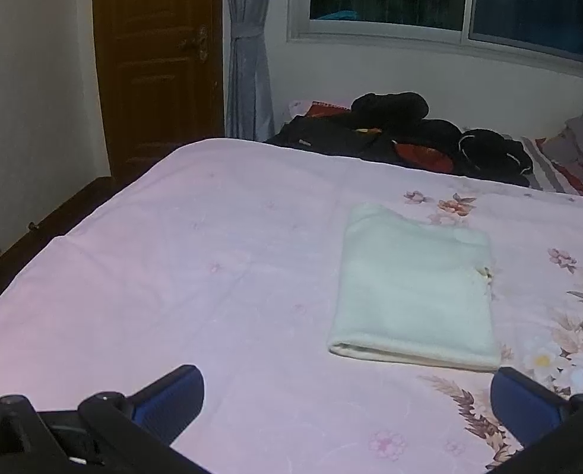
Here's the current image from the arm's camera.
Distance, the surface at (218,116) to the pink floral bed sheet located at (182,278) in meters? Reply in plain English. Straight line: 1.99 meters.
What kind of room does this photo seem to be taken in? A bedroom
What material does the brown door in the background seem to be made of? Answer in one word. Wood
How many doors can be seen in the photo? There is one door in view.
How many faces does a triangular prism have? A triangular prism has five faces.
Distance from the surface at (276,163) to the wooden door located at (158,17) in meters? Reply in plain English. It's about 1.87 meters.
